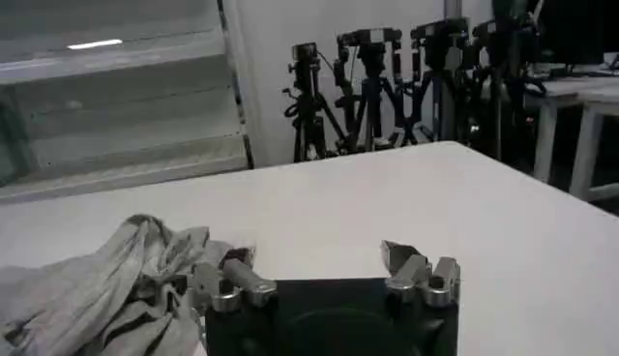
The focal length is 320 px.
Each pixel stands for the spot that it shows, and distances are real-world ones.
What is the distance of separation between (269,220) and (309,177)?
6.71 inches

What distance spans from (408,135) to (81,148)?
4.549 ft

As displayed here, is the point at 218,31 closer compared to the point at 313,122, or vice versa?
the point at 313,122

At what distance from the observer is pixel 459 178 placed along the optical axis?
53.3 cm

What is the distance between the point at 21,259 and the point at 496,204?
2.248 ft

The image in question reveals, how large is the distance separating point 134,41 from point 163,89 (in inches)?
8.31

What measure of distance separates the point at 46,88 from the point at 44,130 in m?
0.17

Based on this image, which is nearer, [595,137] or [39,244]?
[39,244]

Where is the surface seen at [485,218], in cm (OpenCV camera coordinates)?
(21.8, 4.3, 40.5)

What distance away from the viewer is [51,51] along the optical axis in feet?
4.08

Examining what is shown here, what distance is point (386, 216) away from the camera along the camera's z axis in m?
0.45

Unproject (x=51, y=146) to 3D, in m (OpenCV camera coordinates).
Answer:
(-1.094, -0.157, 1.324)

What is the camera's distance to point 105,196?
2.243ft

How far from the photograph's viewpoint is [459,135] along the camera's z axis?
1205mm

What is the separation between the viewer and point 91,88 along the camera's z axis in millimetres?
1283

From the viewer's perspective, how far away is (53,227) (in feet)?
1.85

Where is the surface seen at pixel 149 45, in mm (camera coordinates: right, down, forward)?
(-657, -552, 1272)

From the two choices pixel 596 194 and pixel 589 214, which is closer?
pixel 589 214

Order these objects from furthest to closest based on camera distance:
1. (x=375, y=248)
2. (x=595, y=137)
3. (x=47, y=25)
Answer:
(x=47, y=25)
(x=595, y=137)
(x=375, y=248)

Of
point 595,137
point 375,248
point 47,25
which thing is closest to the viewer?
point 375,248

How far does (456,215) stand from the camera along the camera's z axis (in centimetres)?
42.3

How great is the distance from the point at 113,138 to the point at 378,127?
111.7 centimetres

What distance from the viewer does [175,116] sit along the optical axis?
136.4cm
